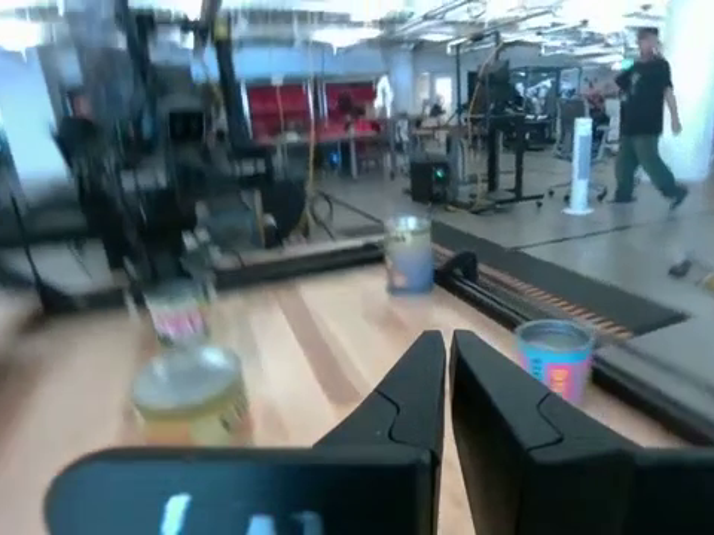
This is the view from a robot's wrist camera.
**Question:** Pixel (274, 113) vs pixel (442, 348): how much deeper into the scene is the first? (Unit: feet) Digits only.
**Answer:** 15

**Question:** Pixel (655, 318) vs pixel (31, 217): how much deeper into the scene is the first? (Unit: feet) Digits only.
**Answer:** 4

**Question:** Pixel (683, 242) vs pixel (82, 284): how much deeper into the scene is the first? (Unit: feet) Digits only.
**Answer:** 9

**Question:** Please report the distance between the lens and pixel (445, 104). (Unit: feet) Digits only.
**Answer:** 16

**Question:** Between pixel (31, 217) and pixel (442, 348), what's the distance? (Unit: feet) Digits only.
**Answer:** 4

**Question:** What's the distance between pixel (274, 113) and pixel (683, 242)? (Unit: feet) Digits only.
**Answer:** 12

